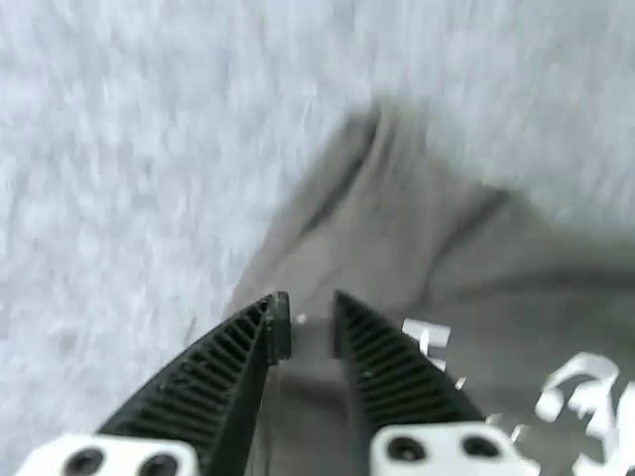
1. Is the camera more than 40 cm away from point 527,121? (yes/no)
no
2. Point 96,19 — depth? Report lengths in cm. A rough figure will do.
16
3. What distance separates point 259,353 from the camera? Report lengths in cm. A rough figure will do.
11
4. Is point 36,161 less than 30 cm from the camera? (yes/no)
yes
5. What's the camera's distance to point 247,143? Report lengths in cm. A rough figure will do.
18
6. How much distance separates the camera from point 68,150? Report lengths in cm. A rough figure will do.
18
